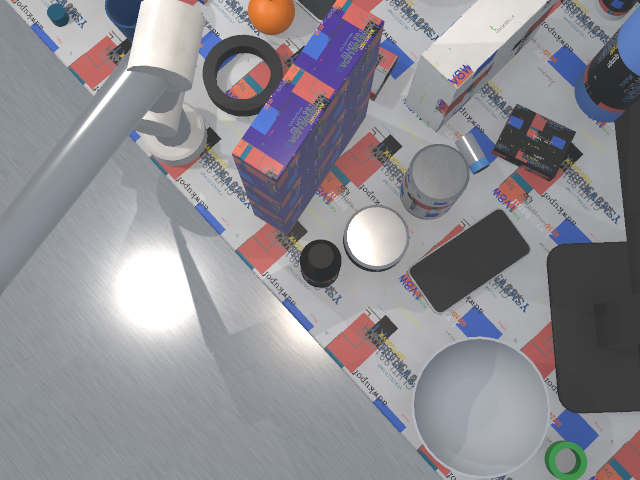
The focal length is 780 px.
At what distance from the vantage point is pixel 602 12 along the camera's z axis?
3.553 ft

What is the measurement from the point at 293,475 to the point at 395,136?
940mm

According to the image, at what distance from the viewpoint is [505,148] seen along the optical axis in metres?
1.030

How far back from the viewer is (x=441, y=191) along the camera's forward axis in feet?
3.062

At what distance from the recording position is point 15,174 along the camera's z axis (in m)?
1.822

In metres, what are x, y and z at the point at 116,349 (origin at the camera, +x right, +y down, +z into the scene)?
(-0.460, 0.247, 1.754)

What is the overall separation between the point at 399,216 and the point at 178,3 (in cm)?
41.3

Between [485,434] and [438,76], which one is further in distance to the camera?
[485,434]

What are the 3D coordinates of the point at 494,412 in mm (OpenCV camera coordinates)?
(223, 221, 993)

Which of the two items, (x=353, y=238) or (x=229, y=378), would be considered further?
(x=229, y=378)

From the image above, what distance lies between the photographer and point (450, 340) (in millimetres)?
1012

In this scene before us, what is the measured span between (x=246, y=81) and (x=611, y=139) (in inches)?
19.94

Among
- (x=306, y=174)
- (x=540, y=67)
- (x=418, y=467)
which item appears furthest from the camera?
(x=418, y=467)

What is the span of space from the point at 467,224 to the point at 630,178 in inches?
8.29

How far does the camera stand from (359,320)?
101.6 cm

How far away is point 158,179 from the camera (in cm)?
182.3

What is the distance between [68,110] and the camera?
6.071 ft

